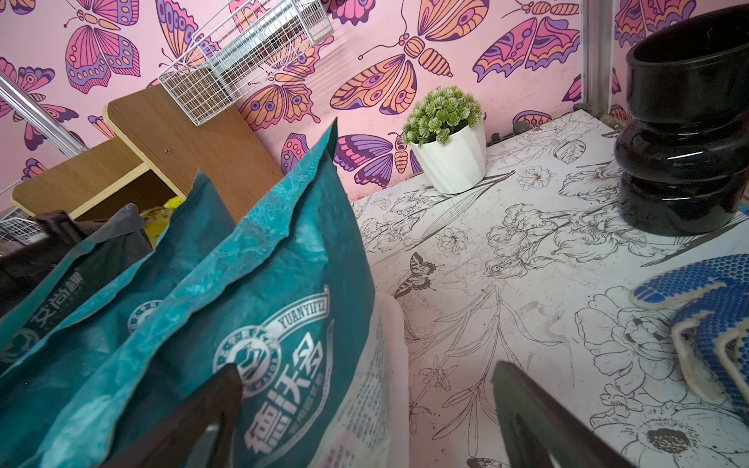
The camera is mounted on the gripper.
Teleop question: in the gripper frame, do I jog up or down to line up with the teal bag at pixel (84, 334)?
To aim directly at the teal bag at pixel (84, 334), the end effector must shift, in its own frame, down.

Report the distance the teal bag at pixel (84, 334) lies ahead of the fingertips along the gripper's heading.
The teal bag at pixel (84, 334) is 3.9 centimetres ahead.

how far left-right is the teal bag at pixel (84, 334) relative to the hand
Approximately 15.4 centimetres left.

